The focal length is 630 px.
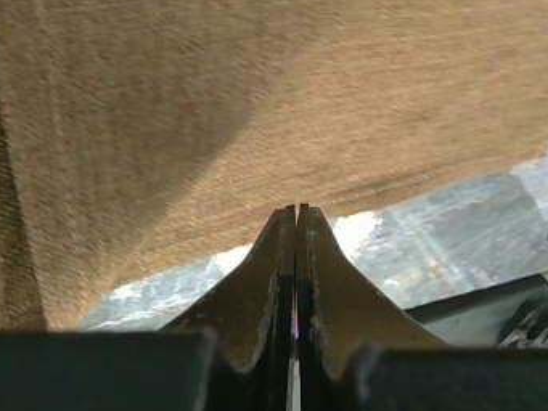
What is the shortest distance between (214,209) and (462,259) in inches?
7.81

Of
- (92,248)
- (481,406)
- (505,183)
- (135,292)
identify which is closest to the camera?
(481,406)

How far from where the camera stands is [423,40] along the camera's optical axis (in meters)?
0.179

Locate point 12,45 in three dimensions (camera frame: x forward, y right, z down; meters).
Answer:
(0.106, -0.044, -0.027)

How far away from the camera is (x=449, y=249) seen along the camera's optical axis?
321 millimetres

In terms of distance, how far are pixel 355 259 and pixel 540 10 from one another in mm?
126

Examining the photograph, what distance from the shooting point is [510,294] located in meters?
0.440

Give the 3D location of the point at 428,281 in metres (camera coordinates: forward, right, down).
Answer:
(0.339, 0.083, 0.040)

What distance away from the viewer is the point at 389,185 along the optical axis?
22.6 centimetres

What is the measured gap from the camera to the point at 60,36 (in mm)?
111

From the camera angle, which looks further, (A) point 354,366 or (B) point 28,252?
(B) point 28,252

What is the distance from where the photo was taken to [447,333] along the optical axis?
42.4 centimetres

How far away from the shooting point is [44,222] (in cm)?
13.7

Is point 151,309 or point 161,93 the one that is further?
point 151,309

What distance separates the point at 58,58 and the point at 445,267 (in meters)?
0.266

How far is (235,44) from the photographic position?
0.435 feet

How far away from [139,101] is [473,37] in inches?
4.44

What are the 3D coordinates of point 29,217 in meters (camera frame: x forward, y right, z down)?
(0.133, -0.050, 0.002)

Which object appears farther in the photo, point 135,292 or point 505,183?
point 505,183

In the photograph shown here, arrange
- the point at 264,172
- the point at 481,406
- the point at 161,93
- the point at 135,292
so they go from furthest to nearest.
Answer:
the point at 135,292 > the point at 264,172 > the point at 161,93 > the point at 481,406

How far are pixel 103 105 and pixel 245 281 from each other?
2.01 inches

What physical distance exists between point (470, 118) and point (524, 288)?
0.268 m

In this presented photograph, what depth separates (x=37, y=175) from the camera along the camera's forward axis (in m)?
0.128
